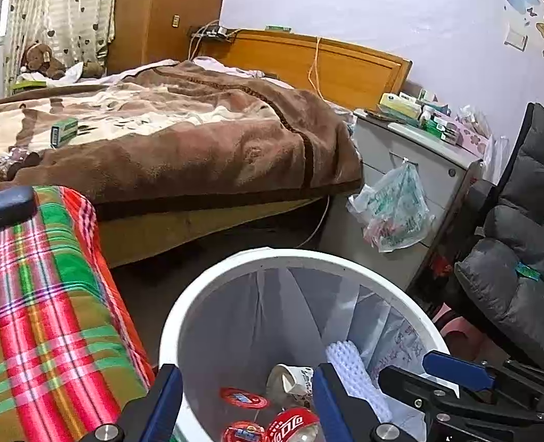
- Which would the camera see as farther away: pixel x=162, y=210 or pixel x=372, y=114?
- Pixel x=372, y=114.
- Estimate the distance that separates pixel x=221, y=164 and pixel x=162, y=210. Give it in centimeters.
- 17.7 cm.
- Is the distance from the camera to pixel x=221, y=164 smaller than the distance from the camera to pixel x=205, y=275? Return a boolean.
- False
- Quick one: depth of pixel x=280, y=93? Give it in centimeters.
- 108.9 cm.
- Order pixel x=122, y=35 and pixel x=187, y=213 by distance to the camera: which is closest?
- Pixel x=187, y=213.
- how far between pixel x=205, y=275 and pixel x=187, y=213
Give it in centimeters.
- 47.6 cm.
